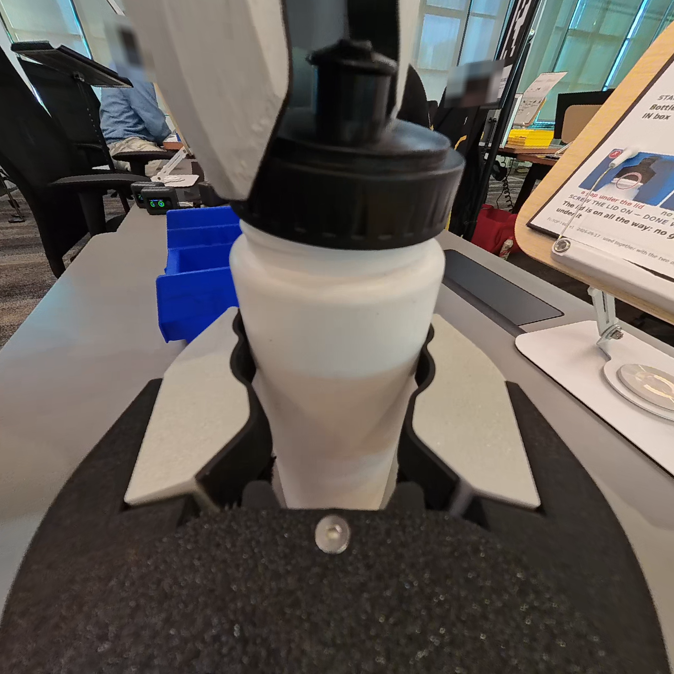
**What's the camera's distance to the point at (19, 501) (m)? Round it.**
0.20 m

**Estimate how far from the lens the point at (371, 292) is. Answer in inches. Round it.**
3 in

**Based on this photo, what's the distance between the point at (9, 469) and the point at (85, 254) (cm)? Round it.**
43 cm

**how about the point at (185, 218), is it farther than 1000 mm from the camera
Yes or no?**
No

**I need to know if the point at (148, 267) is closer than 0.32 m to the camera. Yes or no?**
No

